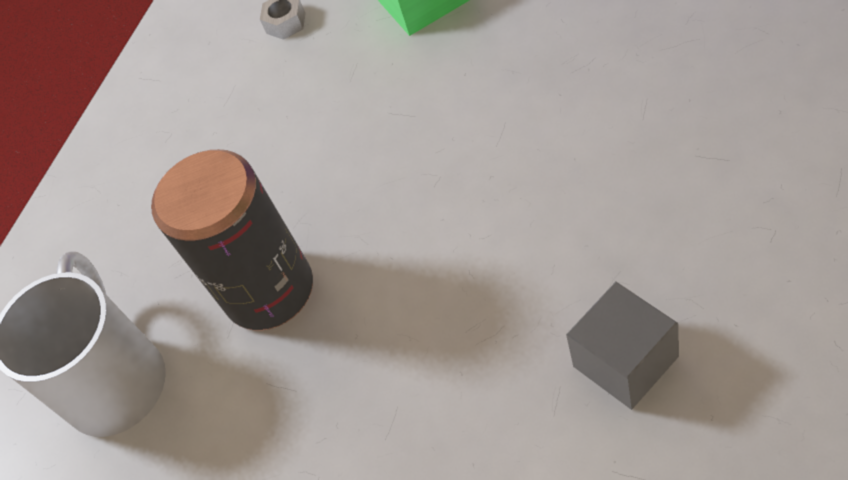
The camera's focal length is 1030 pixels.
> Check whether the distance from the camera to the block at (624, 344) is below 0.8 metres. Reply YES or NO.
YES
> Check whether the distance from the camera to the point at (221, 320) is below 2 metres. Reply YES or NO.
YES
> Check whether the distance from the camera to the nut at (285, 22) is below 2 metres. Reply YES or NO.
YES
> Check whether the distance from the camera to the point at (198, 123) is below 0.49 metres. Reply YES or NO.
NO
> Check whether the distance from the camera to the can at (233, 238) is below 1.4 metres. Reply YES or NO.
YES
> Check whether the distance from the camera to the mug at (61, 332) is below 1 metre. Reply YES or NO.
YES
